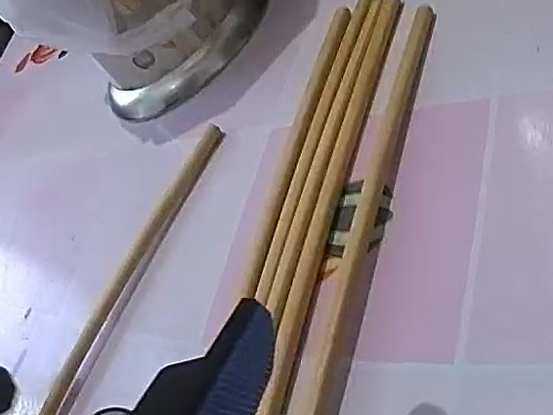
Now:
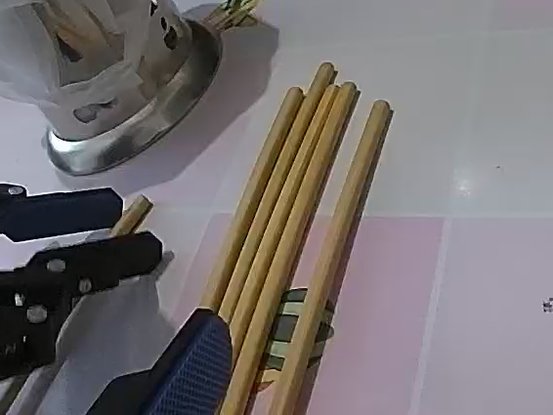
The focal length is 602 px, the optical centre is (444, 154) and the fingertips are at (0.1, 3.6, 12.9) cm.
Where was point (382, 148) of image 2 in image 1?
[428, 47]
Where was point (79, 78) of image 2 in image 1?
[135, 24]
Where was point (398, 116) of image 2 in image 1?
[441, 19]
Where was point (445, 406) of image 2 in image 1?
[501, 268]
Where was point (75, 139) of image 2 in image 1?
[136, 87]
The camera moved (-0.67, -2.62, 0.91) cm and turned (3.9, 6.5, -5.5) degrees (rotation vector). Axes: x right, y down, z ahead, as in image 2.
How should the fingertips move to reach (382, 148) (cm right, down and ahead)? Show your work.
Same point in image 1: (428, 47)
Lens distortion: small
Corrected for the turn = (428, 47) rotated by (-3.9, -6.5, 5.5) degrees = (368, 84)
Shift in y = 84 - 148 = -64 px
Pixels from centre = 84 - 154 = -70 px
Depth = (focal length * move down - pixels from centre * move ahead) / shift = (602 * (-2.62) - (-70) * 0.91) / (-64) = (-1577.24 - (-63.7)) / (-64) = -1513.54 / (-64) = 23.6 cm
Right of the camera = (x - centre x) * depth / focal length = (382 - 444) * 23.6 / 602 = -2.4 cm
Down from the camera = (y - centre y) * depth / focal length = (148 - 154) * 23.6 / 602 = -0.2 cm
From the fingertips = (right, down, depth) - fingertips = (-2.4, -0.2, 23.6) - (0.1, 3.6, 12.9) = (-2.5, -3.8, 10.7) cm
If I closed now, would that point be between the fingertips? no
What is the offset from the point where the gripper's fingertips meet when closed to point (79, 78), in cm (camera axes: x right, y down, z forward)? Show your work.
Same point in image 1: (135, 24)
Lens distortion: too large to triangulate
Depth by eye ≈ 22.7 cm
Right of the camera ≈ -15.9 cm
Down from the camera ≈ -3.3 cm
From the fingertips = (right, down, depth) - fingertips = (-15.9, -3.3, 22.7) - (0.1, 3.6, 12.9) = (-16.0, -6.9, 9.8) cm
If I closed now, would that point be between the fingertips? no
